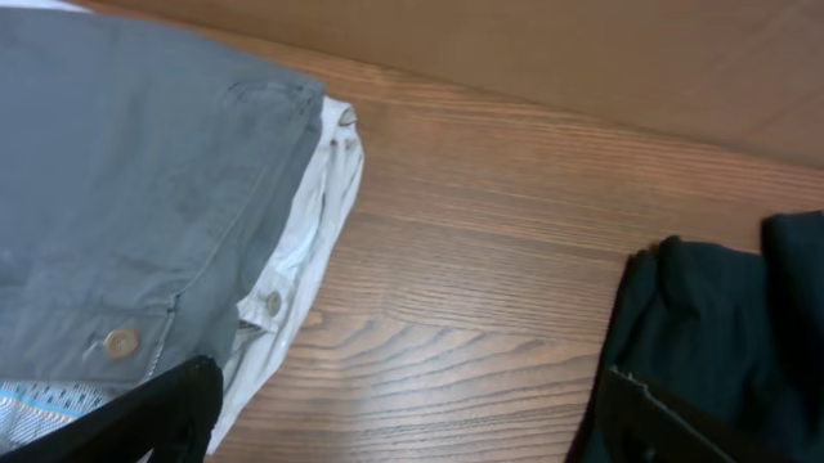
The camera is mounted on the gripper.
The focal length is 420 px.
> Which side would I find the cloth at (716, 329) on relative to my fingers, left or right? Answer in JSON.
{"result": "right"}
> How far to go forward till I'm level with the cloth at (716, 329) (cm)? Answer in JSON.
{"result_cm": 24.3}
